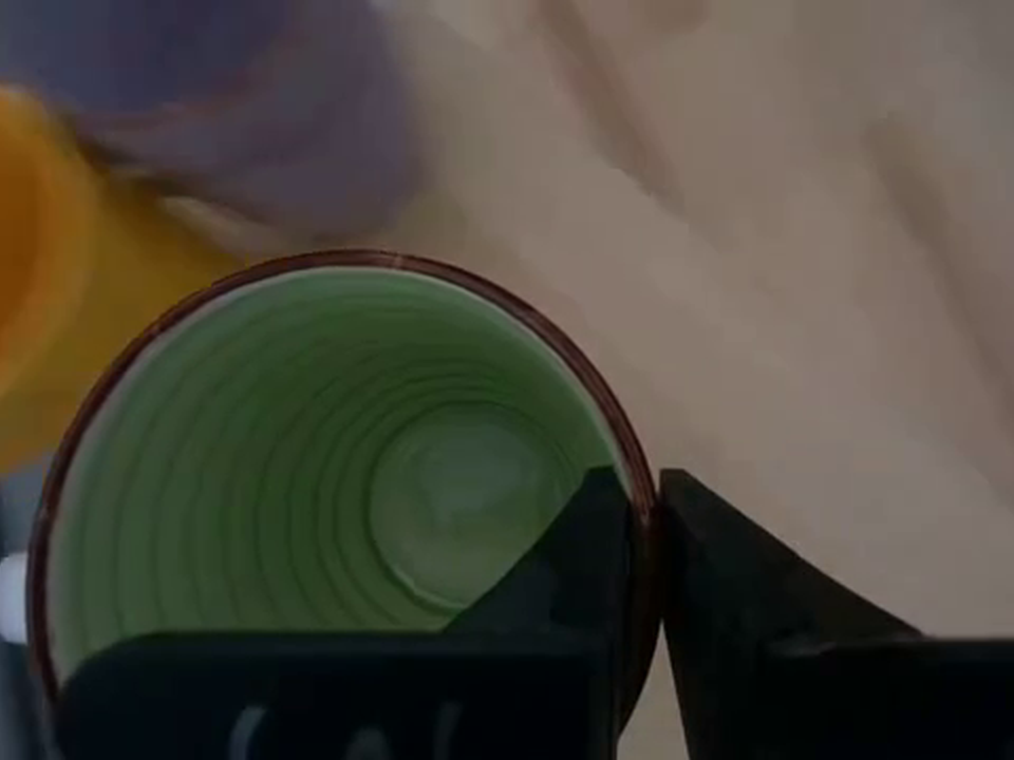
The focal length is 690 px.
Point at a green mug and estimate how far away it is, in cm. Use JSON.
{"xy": [345, 429], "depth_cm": 14.9}
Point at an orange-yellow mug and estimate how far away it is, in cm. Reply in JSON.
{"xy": [55, 262], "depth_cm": 15.3}
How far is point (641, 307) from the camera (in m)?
0.232
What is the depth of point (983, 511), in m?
0.209
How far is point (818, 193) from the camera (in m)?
0.381
